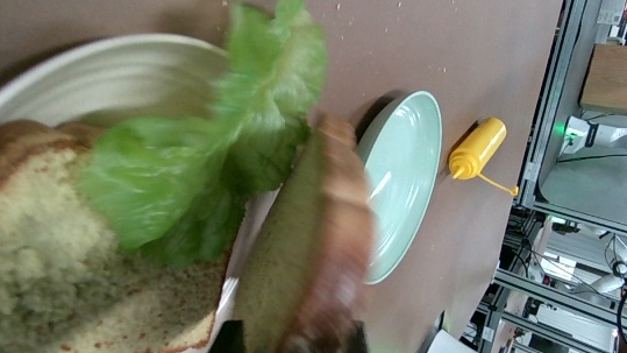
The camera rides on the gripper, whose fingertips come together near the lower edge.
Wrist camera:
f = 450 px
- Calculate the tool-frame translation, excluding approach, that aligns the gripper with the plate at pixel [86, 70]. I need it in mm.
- 82 mm to the left, 102 mm up
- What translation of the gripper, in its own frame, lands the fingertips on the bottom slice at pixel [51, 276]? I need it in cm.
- 9.5 cm to the left, 2.1 cm up, 1.3 cm forward
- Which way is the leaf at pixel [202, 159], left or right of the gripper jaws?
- Left
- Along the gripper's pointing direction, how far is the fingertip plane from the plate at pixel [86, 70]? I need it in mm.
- 21 mm
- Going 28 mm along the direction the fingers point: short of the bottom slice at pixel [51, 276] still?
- No
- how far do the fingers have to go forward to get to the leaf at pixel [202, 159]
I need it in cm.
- 4.6 cm
